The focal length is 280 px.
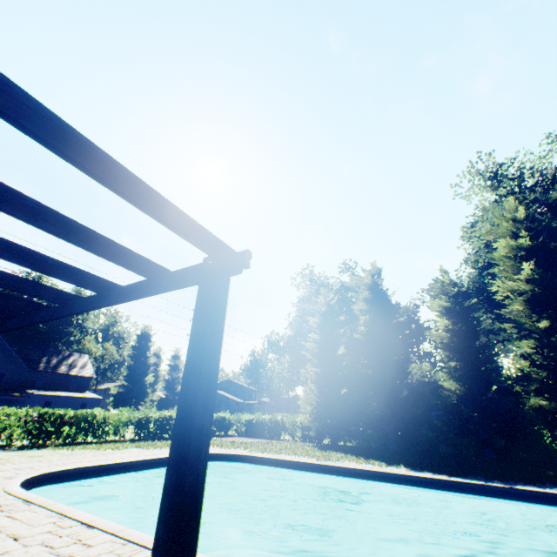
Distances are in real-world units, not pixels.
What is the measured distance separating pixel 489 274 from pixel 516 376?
13.3 metres

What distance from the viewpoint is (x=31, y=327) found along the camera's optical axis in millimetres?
50750

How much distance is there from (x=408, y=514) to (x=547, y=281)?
15.7m

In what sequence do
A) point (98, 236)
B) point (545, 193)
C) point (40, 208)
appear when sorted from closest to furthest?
point (40, 208) → point (98, 236) → point (545, 193)

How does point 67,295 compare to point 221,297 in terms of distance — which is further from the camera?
point 67,295

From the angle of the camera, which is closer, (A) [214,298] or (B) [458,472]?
(A) [214,298]

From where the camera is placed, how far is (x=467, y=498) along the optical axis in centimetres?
989

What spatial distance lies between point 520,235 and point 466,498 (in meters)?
16.5

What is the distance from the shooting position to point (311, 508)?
1217 cm

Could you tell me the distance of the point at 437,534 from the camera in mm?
9914

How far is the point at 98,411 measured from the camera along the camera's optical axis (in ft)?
58.2

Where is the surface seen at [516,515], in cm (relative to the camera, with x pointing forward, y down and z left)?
(917, 781, -784)

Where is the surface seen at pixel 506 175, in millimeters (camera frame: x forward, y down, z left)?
(26016, -9634, -21341)

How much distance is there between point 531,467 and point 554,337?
22.9 ft

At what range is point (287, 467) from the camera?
13.3 metres

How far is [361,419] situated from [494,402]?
7.84 metres

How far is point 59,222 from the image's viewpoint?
6.41 ft

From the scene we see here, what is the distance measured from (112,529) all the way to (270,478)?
10.4 meters

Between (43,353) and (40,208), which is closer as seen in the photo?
(40,208)

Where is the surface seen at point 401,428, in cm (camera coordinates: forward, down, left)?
(1894, 1021, -837)

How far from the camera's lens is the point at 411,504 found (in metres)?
10.6

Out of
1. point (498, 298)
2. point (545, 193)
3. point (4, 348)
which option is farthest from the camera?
point (4, 348)

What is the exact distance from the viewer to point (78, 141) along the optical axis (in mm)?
1373
